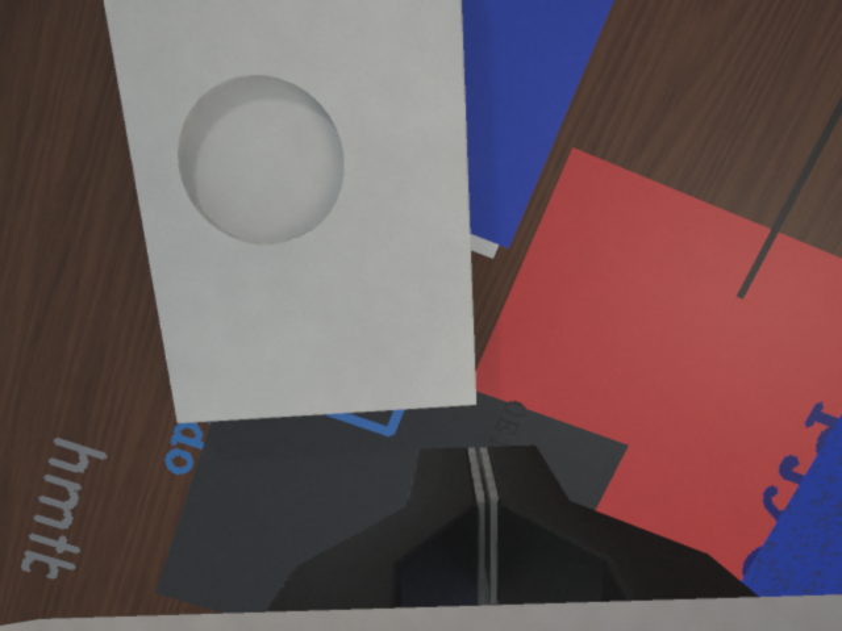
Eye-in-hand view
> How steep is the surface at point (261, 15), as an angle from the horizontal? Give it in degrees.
0
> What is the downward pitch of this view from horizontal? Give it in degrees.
75
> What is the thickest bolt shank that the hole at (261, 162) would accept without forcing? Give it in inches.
1.8
